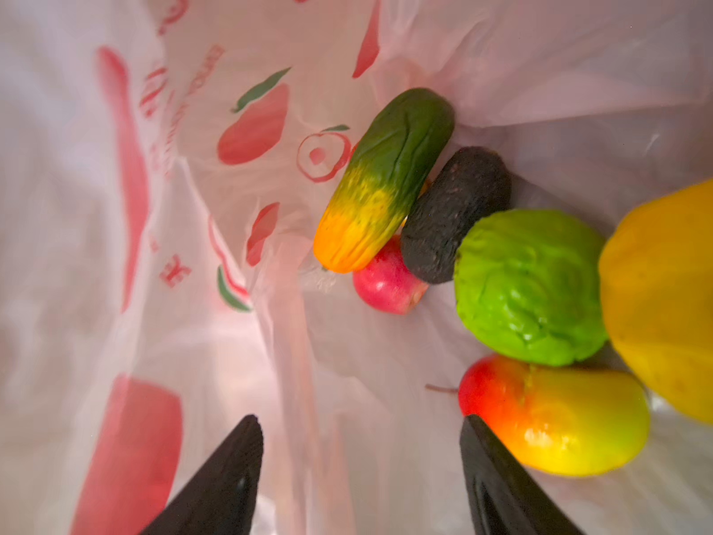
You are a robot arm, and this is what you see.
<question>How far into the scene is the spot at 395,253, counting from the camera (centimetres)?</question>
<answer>~22.8 cm.</answer>
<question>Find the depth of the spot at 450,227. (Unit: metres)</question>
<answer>~0.176 m.</answer>
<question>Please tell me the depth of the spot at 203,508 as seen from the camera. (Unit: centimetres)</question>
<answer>~6.2 cm.</answer>
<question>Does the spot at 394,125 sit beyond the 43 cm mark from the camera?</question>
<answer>Nope.</answer>
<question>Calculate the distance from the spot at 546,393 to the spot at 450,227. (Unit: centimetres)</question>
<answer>~9.1 cm.</answer>
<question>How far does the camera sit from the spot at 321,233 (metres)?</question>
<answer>~0.212 m.</answer>
